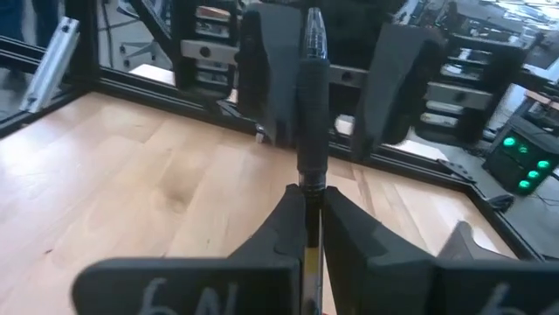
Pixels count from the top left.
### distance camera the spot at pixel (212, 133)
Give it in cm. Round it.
I'd say 48 cm.

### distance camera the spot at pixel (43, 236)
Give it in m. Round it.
About 0.25 m.

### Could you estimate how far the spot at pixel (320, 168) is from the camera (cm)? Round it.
The camera is 10 cm from the spot at pixel (320, 168).

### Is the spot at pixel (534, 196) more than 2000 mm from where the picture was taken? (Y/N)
Y

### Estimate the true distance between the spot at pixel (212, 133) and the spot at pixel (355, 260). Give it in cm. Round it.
I'd say 44 cm.

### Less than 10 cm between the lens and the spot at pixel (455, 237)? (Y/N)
N

